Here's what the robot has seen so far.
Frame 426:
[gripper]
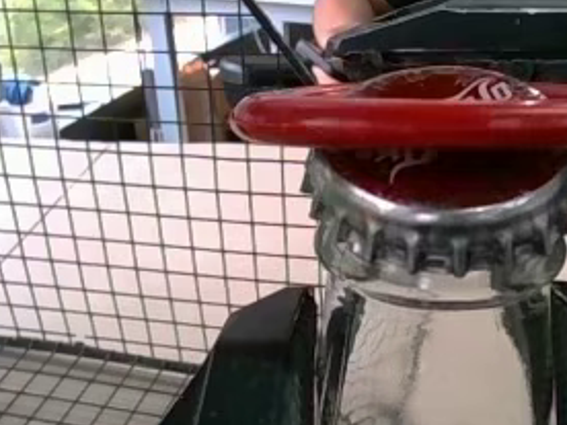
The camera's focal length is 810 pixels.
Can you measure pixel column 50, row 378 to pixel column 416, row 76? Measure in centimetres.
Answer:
roughly 29 centimeters
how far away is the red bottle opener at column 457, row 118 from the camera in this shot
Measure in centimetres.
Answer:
7 centimeters or so.
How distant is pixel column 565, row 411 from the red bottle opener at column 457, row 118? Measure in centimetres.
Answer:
I get 4 centimeters.
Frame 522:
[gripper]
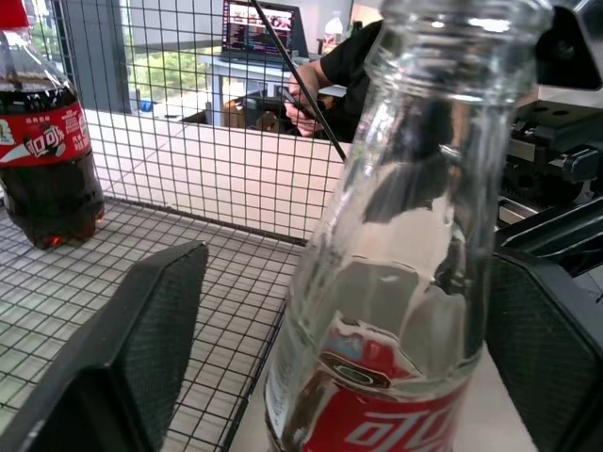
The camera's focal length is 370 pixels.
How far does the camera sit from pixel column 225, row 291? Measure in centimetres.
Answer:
About 25 centimeters.
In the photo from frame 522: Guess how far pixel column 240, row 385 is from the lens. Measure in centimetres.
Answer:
19 centimeters, roughly.
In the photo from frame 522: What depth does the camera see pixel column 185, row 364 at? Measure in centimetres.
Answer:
I'd say 8 centimeters.
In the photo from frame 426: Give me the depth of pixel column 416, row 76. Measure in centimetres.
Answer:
Roughly 9 centimeters from the viewpoint.
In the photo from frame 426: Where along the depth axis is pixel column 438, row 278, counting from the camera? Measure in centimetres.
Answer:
Maybe 8 centimeters.
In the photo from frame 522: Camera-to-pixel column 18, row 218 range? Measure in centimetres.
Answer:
The camera is 25 centimeters from pixel column 18, row 218.
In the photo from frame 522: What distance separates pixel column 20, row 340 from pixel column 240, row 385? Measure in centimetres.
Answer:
12 centimeters
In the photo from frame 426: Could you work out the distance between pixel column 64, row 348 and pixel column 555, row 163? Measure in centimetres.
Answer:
31 centimeters
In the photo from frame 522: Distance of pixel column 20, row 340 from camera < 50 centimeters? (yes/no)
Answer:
yes
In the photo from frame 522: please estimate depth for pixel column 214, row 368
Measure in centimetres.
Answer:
Maybe 20 centimeters.
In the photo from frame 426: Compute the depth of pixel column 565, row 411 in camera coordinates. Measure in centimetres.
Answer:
The depth is 9 centimeters.
